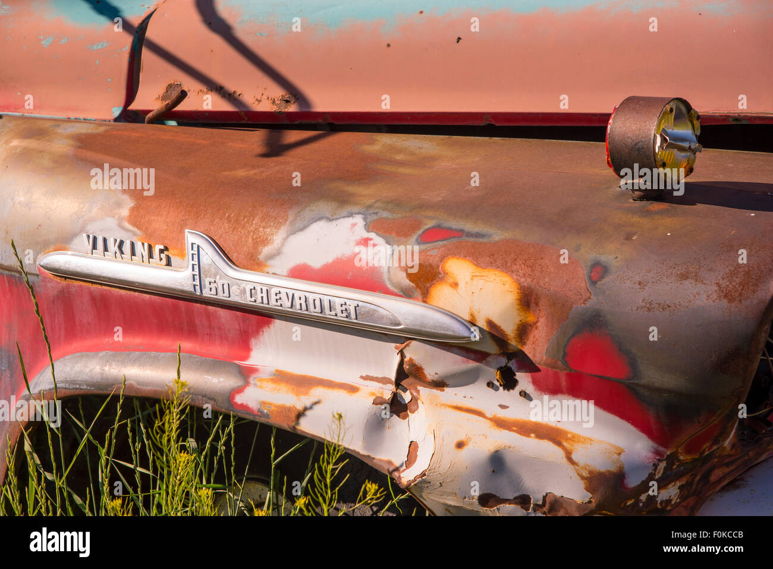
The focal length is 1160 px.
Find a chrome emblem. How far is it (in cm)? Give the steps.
Location: (251, 288)
Endpoints: (47, 254), (477, 332)
Size in the image = √((477 - 47)² + (332 - 254)²) = 437 px
True size ≈ 47.5 cm
Depth = focal length × true size / size in the image = 1160 × 47.5 / 437 = 126.1 cm
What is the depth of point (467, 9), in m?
1.47
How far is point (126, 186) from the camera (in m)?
1.36
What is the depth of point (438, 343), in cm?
117.0
